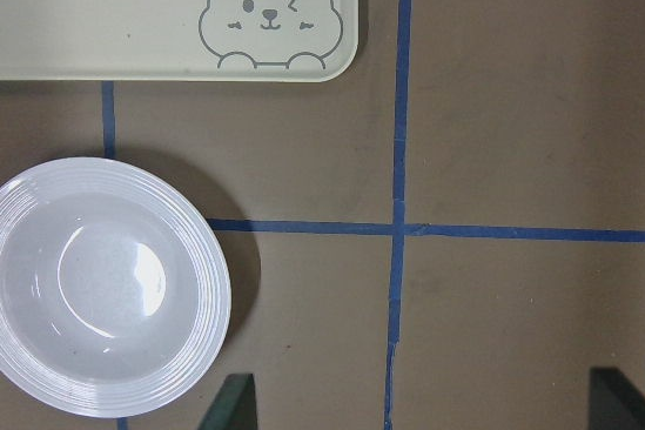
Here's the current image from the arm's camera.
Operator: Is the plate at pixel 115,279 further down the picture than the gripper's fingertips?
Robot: No.
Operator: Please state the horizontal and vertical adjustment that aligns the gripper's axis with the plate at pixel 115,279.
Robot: It's 243 mm left and 52 mm down in the gripper's frame.
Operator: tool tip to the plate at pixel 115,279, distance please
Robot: Around 398 mm to the plate at pixel 115,279.
